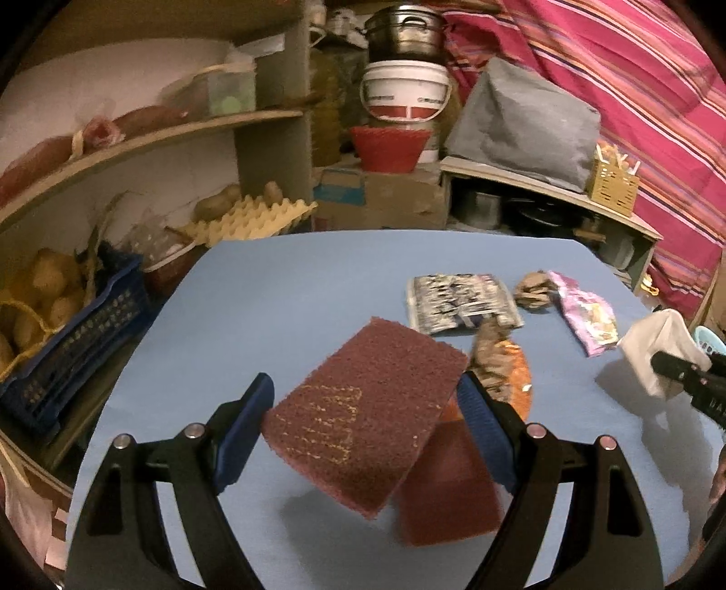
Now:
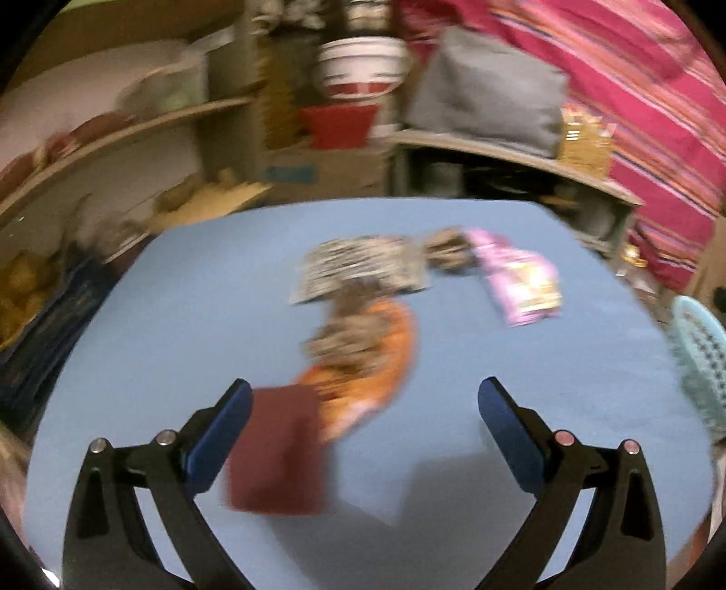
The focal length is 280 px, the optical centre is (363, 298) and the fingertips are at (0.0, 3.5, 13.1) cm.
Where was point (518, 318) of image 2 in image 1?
[595, 352]
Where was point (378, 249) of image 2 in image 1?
[479, 288]
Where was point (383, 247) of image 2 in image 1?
[482, 285]
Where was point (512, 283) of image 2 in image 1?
[588, 321]
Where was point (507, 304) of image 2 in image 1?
[587, 339]
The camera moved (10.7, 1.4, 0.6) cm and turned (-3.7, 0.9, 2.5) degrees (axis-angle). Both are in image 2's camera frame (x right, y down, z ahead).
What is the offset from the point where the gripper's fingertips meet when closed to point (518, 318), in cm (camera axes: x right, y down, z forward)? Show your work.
Same point in image 1: (595, 352)
Lens distortion: too large to triangulate
Estimated depth: about 21.9 cm
Right of the camera: about 13.6 cm
Down from the camera: about 1.8 cm
Offset = (right, down, depth) - fingertips = (13.6, 1.8, 21.9) - (0.0, 3.5, 13.1) = (13.6, -1.7, 8.8) cm
Between the fingers? no
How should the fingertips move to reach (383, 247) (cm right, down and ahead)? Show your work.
Same point in image 1: (482, 285)
Lens distortion: too large to triangulate
Estimated depth: about 29.1 cm
Right of the camera = (x - centre x) * depth / focal length = (383 - 363) * 29.1 / 280 = 2.1 cm
Down from the camera = (y - centre y) * depth / focal length = (247 - 298) * 29.1 / 280 = -5.3 cm
Offset = (right, down, depth) - fingertips = (2.1, -5.3, 29.1) - (0.0, 3.5, 13.1) = (2.1, -8.8, 16.0) cm
Between the fingers? no
